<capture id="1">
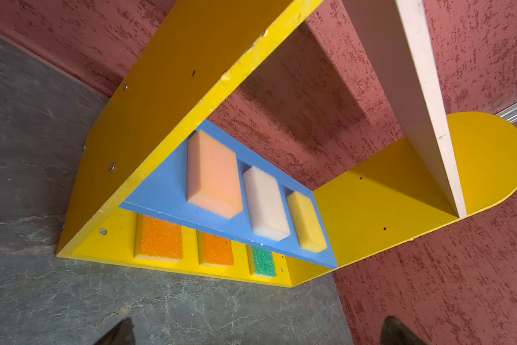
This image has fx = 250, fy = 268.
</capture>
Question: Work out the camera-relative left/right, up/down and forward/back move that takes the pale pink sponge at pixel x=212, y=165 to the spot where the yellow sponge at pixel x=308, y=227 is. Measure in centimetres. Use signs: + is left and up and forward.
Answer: (-15.8, -9.9, 15.3)

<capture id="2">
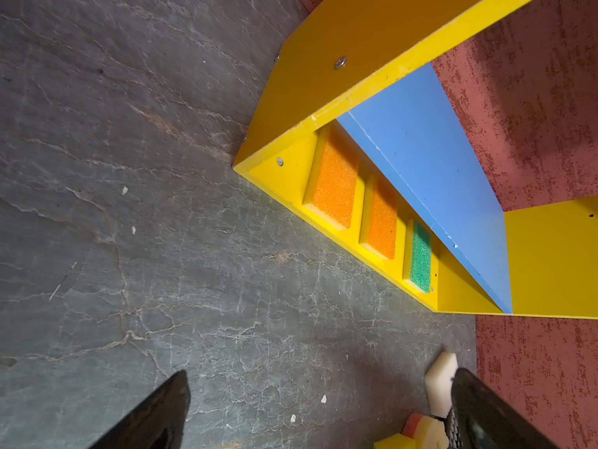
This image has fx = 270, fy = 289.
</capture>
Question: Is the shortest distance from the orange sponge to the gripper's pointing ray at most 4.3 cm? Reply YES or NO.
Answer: YES

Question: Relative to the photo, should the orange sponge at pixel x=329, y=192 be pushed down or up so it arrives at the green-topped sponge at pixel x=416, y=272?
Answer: down

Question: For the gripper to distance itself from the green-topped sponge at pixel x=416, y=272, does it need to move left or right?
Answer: left

